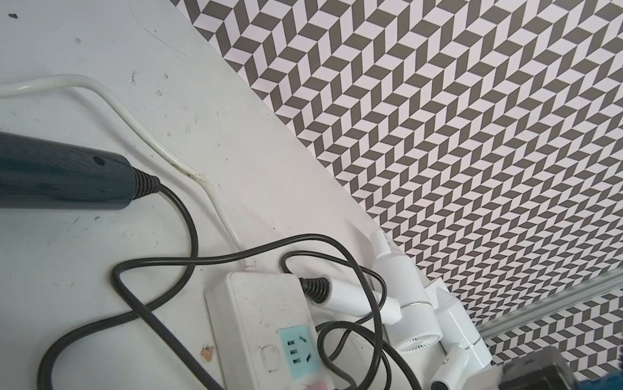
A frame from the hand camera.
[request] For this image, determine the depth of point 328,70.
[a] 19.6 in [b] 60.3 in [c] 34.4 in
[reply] a
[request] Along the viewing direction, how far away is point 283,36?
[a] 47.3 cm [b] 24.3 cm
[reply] a
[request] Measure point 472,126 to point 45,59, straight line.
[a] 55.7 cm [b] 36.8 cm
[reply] a
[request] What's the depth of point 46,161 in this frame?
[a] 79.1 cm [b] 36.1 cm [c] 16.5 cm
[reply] c
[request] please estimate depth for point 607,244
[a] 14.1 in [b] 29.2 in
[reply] b
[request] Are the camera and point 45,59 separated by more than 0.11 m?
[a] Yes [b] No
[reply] a
